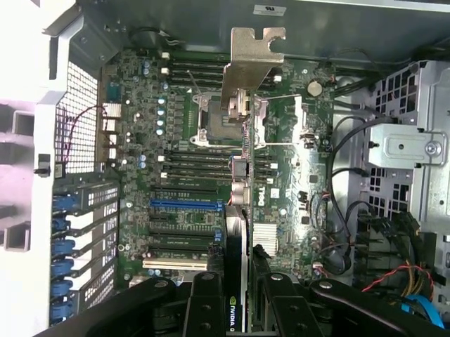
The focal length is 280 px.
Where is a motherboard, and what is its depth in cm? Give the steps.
Location: (176, 147)
Endpoints: (115, 169), (325, 158)
Size in pixels = sqrt((325 - 115)^2 + (169 - 158)^2) = 210 px
Physical size ≈ 28.8 cm
Distance from the camera = focal length * physical size / size in pixels = 280 * 28.8 / 210 = 38.4 cm
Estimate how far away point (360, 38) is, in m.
0.310
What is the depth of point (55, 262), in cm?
25.2
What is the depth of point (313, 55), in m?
0.365
